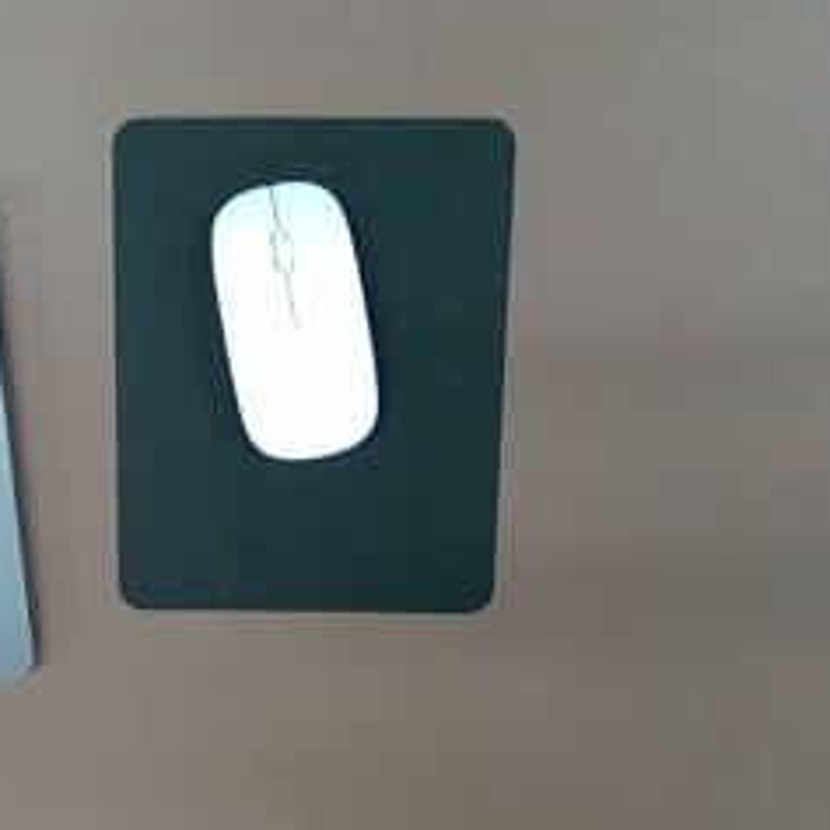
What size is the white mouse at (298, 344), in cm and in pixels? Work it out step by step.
Real span ≈ 10.9 cm
Edge pixels: (270, 188), (319, 457)
Span in pixels = √((319 - 270)² + (457 - 188)²) = 273 px
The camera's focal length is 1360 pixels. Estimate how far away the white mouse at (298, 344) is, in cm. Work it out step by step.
Distance from the camera = focal length · real span / span in pixels = 1360 · 10.9 / 273 = 54.3 cm
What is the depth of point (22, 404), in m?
0.581
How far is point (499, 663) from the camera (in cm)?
60.4
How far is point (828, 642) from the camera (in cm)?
59.9
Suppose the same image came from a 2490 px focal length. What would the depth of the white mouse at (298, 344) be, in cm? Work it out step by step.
Distance from the camera = focal length · real span / span in pixels = 2490 · 10.9 / 273 = 99.4 cm
